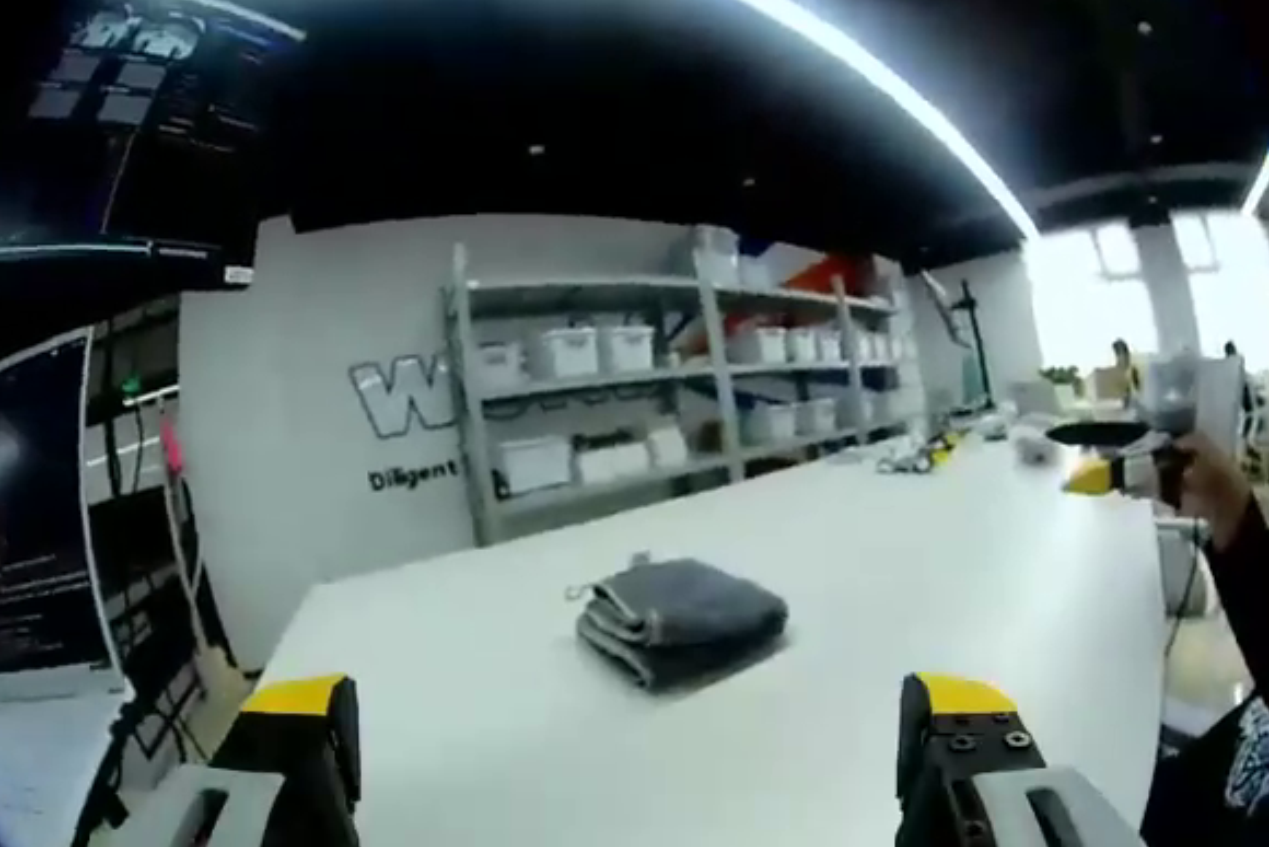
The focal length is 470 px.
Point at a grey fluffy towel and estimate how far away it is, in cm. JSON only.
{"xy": [674, 620], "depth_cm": 38.1}
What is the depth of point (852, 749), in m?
0.250
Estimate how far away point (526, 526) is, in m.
2.851
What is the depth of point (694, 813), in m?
0.231
